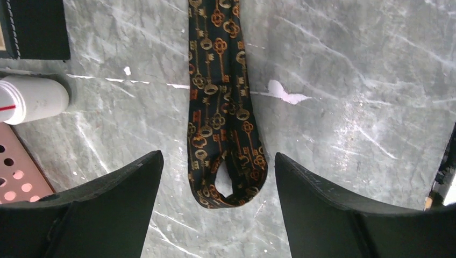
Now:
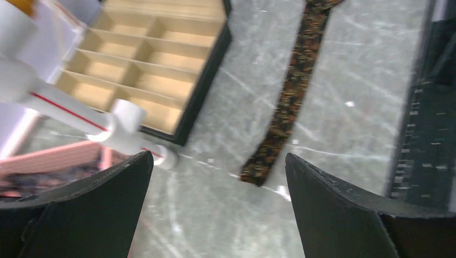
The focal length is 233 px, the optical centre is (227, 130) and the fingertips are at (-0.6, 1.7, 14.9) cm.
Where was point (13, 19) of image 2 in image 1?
out of view
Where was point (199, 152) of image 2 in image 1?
[101, 62]
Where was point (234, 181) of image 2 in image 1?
[184, 96]
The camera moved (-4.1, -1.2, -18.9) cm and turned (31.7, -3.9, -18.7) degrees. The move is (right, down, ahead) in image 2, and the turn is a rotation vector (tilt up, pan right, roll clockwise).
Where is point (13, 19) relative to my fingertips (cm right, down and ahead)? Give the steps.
In image 1: out of view, so can't triangulate
Depth by eye ≈ 15.0 cm
Right of the camera ≈ -13.9 cm
Down from the camera ≈ -7.3 cm
Offset = (right, down, depth) − fingertips = (-13.9, -7.3, 15.0) − (-0.6, 1.7, 14.9) = (-13.3, -9.0, 0.1) cm
Between the fingers? no
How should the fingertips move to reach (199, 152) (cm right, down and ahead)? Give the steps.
In image 1: (101, 62)
Lens distortion: small
Corrected for the turn = (101, 62) rotated by (-31.7, 3.9, 18.7) degrees = (132, 160)
Parallax in x = 132 − 199 = -67 px
Pixels from centre = 132 − 227 = -95 px
Depth = (focal length × move right − pixels from centre × move ahead) ÷ parallax = (233 × (-4.1) − (-95) × (-18.9)) ÷ (-67) = (-955.3 − 1795.5) ÷ (-67) = -2750.8 ÷ (-67) = 41.1 cm
Right of the camera = (x − centre x) × depth ÷ focal length = (199 − 227) × 41.1 ÷ 233 = -4.9 cm
Down from the camera = (y − centre y) × depth ÷ focal length = (152 − 130) × 41.1 ÷ 233 = 3.9 cm
Offset = (right, down, depth) − fingertips = (-4.9, 3.9, 41.1) − (-0.6, 1.7, 14.9) = (-4.3, 2.2, 26.2) cm
Between the fingers? no
